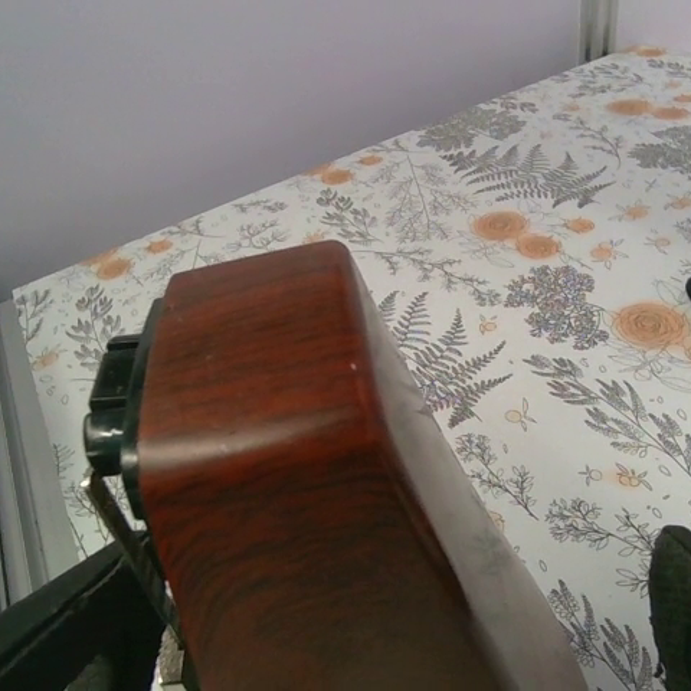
Am I supposed to move up or down in my camera frame to point at the metronome at [291, 432]? Answer: up
Need the left-right offset of the metronome at [291, 432] wrt the fingertips. Report lengths in cm. Answer: left 1.2 cm
